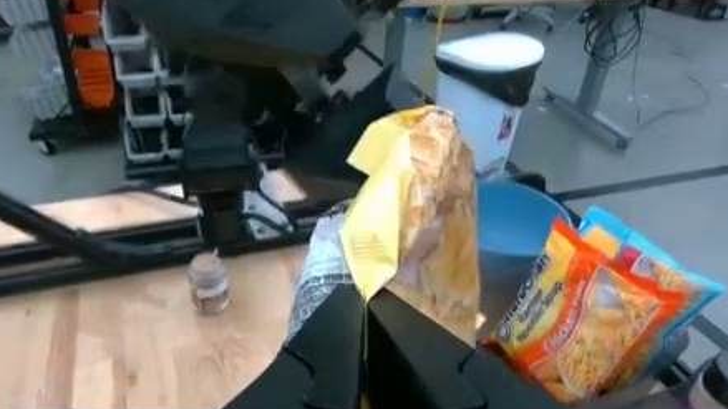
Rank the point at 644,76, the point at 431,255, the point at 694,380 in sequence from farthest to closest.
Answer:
the point at 644,76
the point at 694,380
the point at 431,255

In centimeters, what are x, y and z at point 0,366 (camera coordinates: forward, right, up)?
(47.6, -35.2, -15.8)

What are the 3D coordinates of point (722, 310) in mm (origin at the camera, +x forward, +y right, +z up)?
(1966, 1224, -367)

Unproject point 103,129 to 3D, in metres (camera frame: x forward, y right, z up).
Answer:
(2.485, -1.272, 0.365)

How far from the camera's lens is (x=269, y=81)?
20.3 cm

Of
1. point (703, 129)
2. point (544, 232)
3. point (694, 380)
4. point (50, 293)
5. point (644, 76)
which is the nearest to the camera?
point (694, 380)

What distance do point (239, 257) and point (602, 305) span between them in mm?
395

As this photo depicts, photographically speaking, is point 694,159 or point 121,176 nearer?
point 121,176

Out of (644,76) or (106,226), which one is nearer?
(106,226)

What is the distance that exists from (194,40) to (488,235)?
58.7 cm

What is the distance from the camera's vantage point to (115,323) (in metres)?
0.538

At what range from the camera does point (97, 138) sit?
253.2cm

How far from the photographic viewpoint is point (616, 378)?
471 mm

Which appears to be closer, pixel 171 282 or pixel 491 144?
pixel 171 282

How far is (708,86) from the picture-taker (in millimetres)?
3790

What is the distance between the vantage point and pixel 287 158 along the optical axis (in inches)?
8.11

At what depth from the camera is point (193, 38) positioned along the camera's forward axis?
147 mm

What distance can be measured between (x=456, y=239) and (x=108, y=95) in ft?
8.645

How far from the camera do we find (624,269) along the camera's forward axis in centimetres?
46.7

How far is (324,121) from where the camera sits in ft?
0.683

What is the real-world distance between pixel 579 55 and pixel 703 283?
3965mm

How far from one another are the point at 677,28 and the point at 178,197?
17.219 feet
